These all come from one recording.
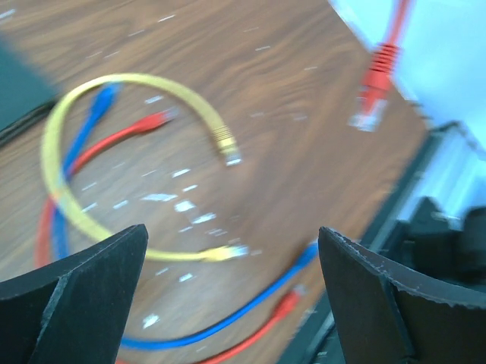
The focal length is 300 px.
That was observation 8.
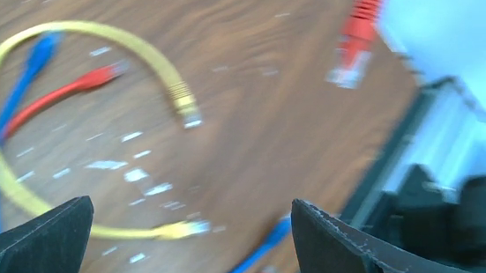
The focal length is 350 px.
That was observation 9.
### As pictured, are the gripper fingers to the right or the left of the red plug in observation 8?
right

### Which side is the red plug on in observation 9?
left

